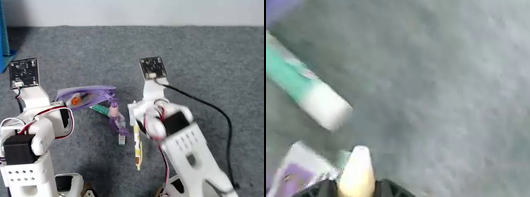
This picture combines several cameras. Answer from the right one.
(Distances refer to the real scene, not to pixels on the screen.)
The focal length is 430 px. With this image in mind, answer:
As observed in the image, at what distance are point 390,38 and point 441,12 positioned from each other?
34mm

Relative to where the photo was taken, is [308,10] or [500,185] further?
[308,10]

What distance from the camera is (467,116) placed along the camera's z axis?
0.810ft

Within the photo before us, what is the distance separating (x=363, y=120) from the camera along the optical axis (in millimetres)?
254

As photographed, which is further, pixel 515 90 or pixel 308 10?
pixel 308 10

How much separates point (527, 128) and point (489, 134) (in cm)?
2.1

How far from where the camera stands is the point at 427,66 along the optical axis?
0.255 metres

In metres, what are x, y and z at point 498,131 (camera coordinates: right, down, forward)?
(0.057, 0.019, 0.243)

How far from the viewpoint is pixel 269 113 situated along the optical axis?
26.1 centimetres

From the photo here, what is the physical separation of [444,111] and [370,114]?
0.144 feet

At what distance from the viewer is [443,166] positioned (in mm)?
243

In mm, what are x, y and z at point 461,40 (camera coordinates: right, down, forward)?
(38, -34, 256)

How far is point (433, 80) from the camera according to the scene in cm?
25.3

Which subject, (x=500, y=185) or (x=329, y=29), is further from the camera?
(x=329, y=29)

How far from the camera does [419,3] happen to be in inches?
10.37

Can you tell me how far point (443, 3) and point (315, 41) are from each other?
8.1 cm

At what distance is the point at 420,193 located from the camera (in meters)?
0.241

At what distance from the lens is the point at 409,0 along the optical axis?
0.265 metres

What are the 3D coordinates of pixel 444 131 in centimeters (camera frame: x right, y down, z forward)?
(2.7, 1.9, 24.7)

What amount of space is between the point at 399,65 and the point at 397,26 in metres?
0.024

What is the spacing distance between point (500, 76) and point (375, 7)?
3.41 inches
